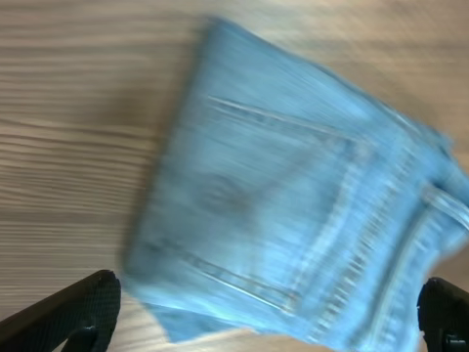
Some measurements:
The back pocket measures 6 in across.
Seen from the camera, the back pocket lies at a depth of 9 in.
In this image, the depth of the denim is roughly 9 in.
